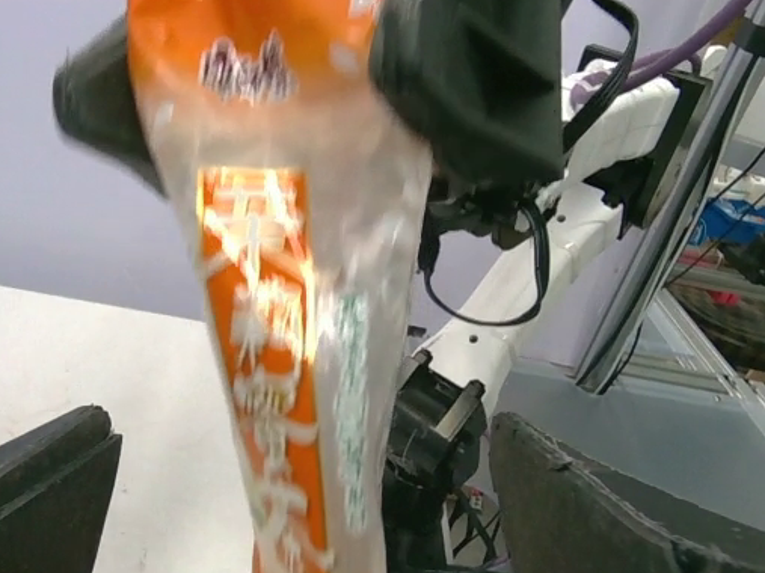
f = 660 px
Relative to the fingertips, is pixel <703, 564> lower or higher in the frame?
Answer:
lower
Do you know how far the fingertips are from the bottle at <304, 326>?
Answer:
0.037 m
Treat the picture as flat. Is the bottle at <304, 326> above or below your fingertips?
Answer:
above
